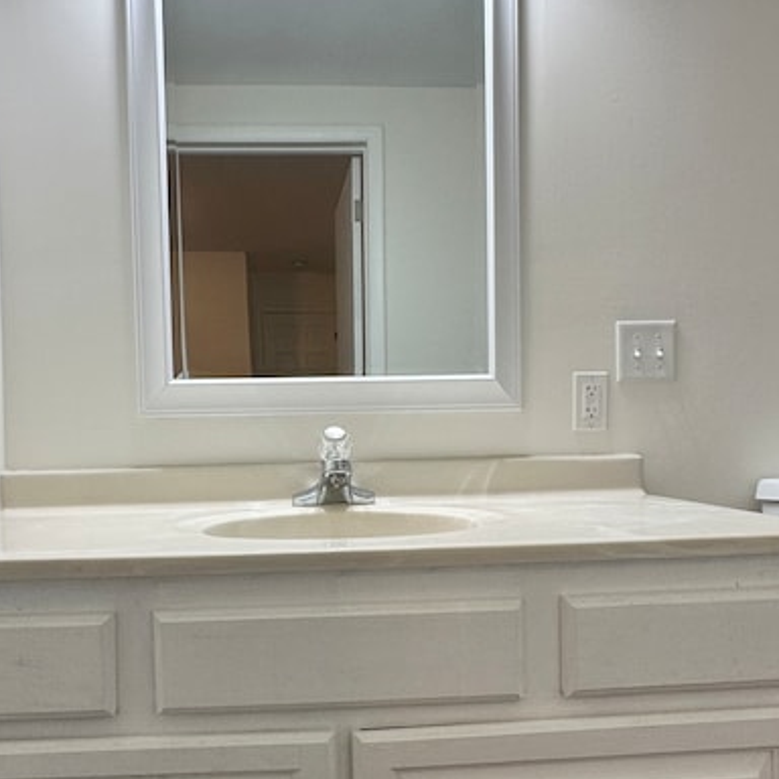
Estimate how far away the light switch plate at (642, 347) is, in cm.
167.0
